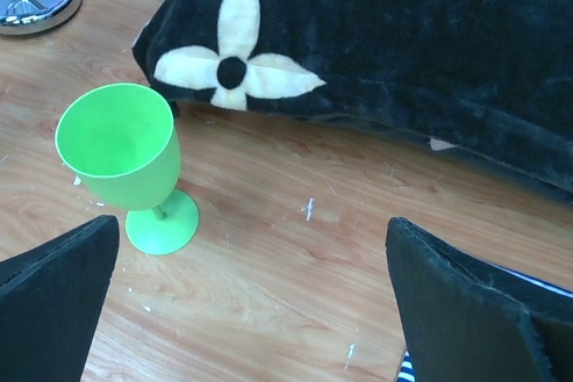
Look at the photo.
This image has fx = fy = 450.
Which half of the photo would you search to find the green cup, right or left? Return JSON.

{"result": "left"}

Going by the picture, should the green cup be shifted right or left to make it less off-centre? Return JSON.

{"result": "right"}

